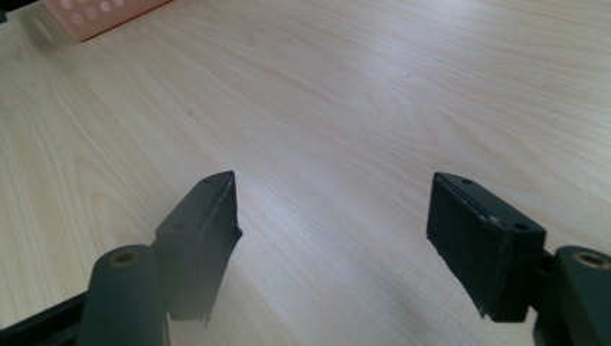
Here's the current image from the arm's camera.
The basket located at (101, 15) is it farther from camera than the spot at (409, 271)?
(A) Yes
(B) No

(A) Yes

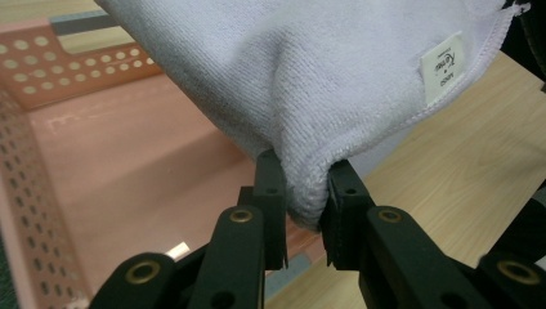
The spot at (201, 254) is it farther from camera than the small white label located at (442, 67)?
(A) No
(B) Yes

(A) No

